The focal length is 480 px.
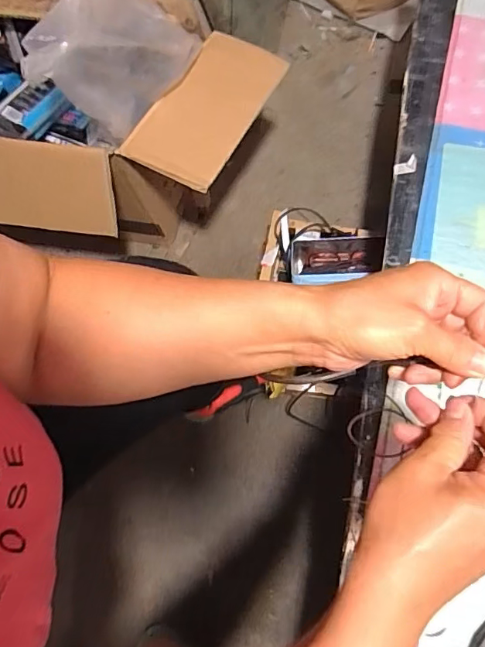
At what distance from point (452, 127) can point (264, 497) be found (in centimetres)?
60.4

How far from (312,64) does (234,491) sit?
0.860m

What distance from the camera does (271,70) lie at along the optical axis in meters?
0.629

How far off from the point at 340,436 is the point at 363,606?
0.544 metres

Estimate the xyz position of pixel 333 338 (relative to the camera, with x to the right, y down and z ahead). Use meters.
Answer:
(0.057, 0.006, 0.283)

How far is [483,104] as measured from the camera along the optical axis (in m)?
0.578

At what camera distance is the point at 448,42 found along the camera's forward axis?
611 mm

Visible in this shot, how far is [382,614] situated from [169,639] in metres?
0.578

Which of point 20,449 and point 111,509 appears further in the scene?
point 111,509

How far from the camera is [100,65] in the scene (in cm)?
55.9

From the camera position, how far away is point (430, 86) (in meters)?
0.600

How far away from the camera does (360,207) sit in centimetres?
87.7

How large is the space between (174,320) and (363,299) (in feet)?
0.396

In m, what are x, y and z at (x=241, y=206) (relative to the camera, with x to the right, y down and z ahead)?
(0.007, -0.237, 0.918)

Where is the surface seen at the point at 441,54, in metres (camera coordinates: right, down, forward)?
(0.290, -0.391, 0.610)

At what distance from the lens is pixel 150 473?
31.73 inches

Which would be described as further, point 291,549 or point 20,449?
point 291,549

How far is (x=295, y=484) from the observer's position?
2.547 ft

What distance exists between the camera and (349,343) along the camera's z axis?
0.915ft

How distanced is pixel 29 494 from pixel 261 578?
0.543 meters
